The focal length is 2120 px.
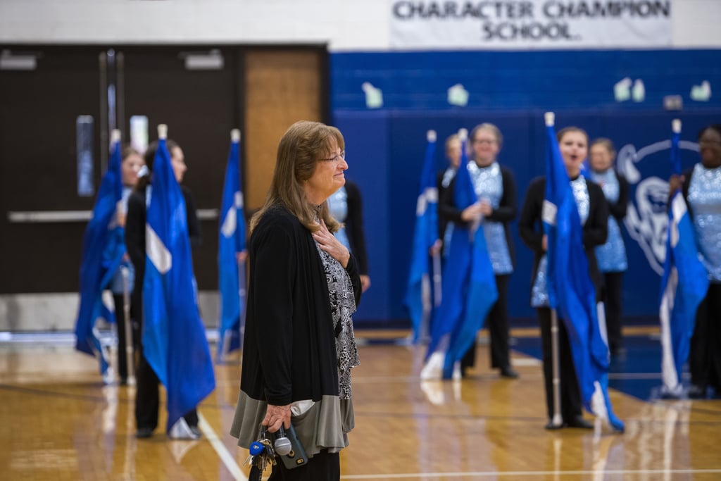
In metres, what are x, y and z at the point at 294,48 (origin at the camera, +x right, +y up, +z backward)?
(-0.76, 2.20, -24.42)

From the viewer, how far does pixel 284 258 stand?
6.65 m

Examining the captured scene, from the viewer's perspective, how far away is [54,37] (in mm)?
23578

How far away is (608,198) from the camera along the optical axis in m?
20.0

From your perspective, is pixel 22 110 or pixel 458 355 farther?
pixel 22 110

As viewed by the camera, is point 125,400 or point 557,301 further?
point 125,400

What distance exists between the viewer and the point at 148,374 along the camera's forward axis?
1286 cm

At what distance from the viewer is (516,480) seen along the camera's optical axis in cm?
1042

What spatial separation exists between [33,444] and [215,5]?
12074mm

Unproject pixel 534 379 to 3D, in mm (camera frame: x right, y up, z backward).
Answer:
(1393, -1119, -17047)

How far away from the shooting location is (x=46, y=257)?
2391 centimetres

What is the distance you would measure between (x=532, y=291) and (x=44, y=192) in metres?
11.6

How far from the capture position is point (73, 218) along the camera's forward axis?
78.2ft

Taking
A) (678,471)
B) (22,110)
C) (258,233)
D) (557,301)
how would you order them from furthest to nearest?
(22,110) → (557,301) → (678,471) → (258,233)

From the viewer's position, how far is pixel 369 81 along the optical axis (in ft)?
79.6

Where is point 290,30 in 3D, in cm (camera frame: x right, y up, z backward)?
(-80, 239, -2416)

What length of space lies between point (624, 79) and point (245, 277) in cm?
503

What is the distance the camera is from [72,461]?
11594 millimetres

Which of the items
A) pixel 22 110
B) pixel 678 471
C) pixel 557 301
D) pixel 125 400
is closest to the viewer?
pixel 678 471

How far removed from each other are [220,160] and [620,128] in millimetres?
4591

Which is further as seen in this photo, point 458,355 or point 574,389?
point 458,355

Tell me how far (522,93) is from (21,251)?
601 centimetres

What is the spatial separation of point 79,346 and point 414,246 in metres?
4.63
